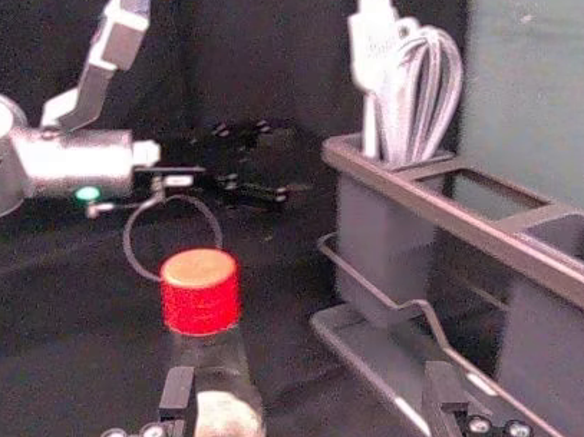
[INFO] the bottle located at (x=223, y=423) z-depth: 22.9 centimetres
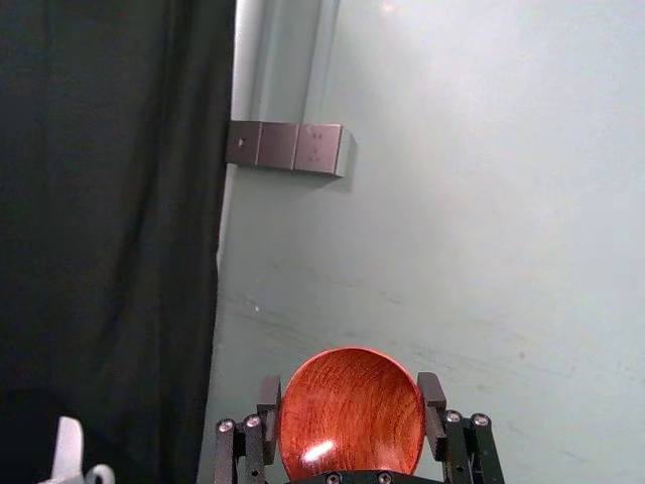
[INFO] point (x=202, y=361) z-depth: 87.4 centimetres
